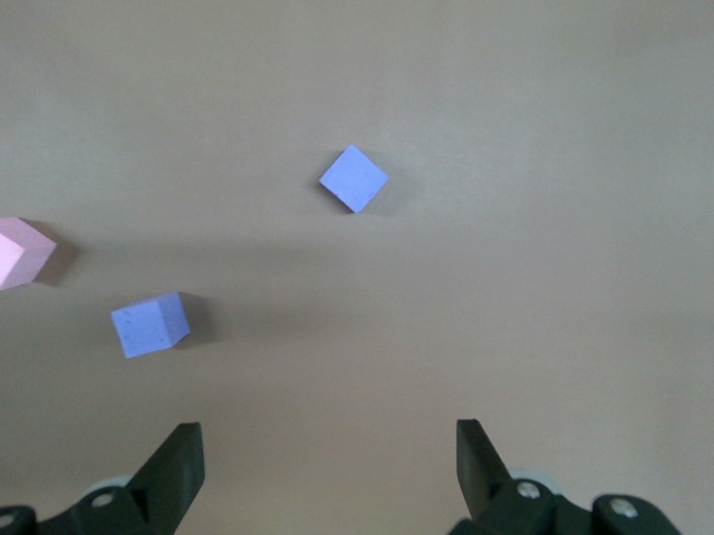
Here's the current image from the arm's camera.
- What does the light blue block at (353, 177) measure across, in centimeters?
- 6.1 centimeters
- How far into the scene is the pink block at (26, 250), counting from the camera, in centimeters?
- 50.6 centimeters
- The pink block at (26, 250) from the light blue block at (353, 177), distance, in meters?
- 0.397 meters
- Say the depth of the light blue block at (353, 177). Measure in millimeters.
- 514 millimeters
